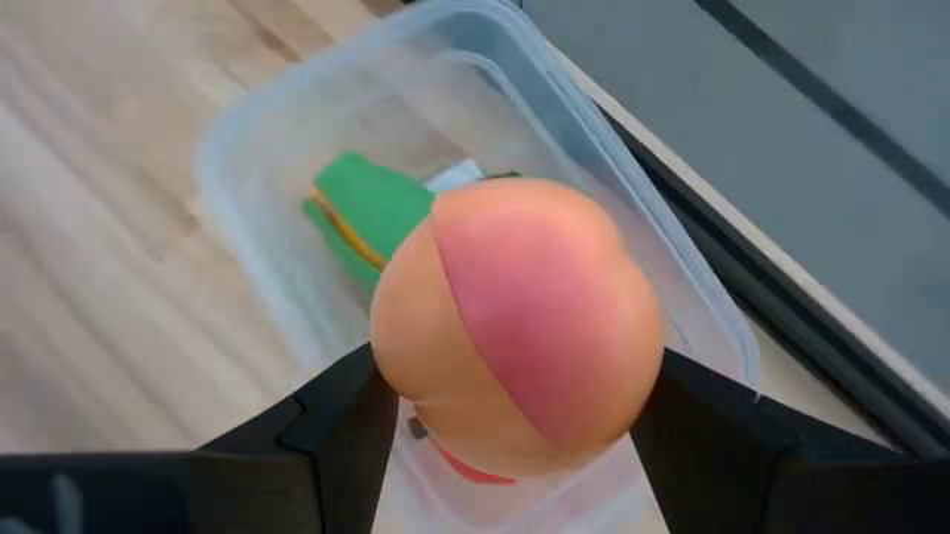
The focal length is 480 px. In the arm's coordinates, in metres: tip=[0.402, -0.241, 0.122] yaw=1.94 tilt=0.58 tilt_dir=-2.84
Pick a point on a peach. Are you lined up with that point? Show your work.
Peach: at (517, 321)
Going straight down, the gripper lands at: (517, 353)
Offset right in the image ≈ -0.005 m
Offset up in the image ≈ 0.003 m
Image right, in the arm's axes = (cos(yaw), sin(yaw)) = (cos(1.94), sin(1.94)) = (-0.361, 0.933)
Image up, in the arm's axes = (-sin(yaw), cos(yaw)) = (-0.933, -0.361)
Move = offset right × image right + offset up × image up = -0.005 × (-0.361, 0.933) + 0.003 × (-0.933, -0.361) = (-0.001, -0.006) m
Goal = tip + move = (0.402, -0.241) + (-0.001, -0.006) = (0.401, -0.247) m
Distance to move = √((-0.001)² + (-0.006)²) = 0.006 m
Lined up (within 0.02 m)? 0.006 < 0.02, so yes
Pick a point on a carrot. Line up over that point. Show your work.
Carrot: at (368, 218)
Going straight down, the gripper lands at: (517, 353)
Offset right in the image ≈ -0.048 m
Offset up in the image ≈ 0.056 m
Image right, in the arm's axes = (cos(yaw), sin(yaw)) = (cos(1.94), sin(1.94)) = (-0.361, 0.933)
Image up, in the arm's axes = (-sin(yaw), cos(yaw)) = (-0.933, -0.361)
Move = offset right × image right + offset up × image up = -0.048 × (-0.361, 0.933) + 0.056 × (-0.933, -0.361) = (-0.035, -0.065) m
Goal = tip + move = (0.402, -0.241) + (-0.035, -0.065) = (0.367, -0.306) m
Distance to move = √((-0.035)² + (-0.065)²) = 0.074 m
Lined up already (within 0.02 m)? 0.074 ≥ 0.02, so no
